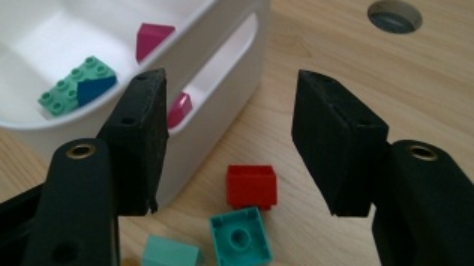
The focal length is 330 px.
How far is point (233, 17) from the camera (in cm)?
15.9
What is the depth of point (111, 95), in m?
0.098
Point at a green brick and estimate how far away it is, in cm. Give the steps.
Pixel: (72, 89)
Edge pixels: (48, 109), (106, 63)
Size in the image = √((106 − 48)² + (109 − 63)²) = 74 px
Physical size ≈ 6.1 cm
Depth = focal length × physical size / size in the image = 330 × 6.1 / 74 = 27.2 cm
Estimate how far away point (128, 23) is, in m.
0.342
